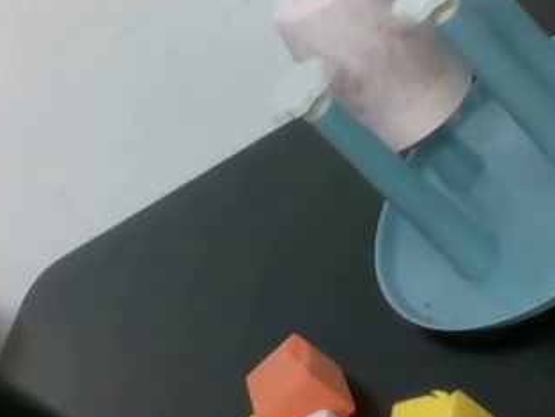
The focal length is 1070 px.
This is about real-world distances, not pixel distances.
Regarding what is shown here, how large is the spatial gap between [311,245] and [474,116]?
0.404 feet

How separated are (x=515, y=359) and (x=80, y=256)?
1.479 ft

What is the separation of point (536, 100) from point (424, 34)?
53mm

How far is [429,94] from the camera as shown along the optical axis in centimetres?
43.4

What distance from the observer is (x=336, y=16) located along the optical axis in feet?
1.370

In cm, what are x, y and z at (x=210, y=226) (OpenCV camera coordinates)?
(-4.3, 1.1, 68.7)

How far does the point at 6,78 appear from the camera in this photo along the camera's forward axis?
725mm

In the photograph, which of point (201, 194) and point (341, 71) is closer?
point (341, 71)

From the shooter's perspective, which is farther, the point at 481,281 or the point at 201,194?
the point at 201,194

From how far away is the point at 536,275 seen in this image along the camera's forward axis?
432 millimetres

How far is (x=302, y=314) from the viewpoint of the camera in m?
0.552

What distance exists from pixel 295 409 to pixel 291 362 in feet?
0.066

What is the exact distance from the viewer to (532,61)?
1.473 ft

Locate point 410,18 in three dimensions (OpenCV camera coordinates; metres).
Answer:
(0.048, -0.069, 0.388)

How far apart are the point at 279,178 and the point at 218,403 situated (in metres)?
0.159

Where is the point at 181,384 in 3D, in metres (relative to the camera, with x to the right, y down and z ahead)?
(-0.053, 0.097, 0.599)

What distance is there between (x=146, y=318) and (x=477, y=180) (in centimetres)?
26.4

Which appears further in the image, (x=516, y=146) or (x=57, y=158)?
(x=57, y=158)

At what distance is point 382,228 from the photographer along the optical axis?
1.714 ft

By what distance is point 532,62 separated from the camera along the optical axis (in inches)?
17.69

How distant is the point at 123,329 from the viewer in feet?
2.257
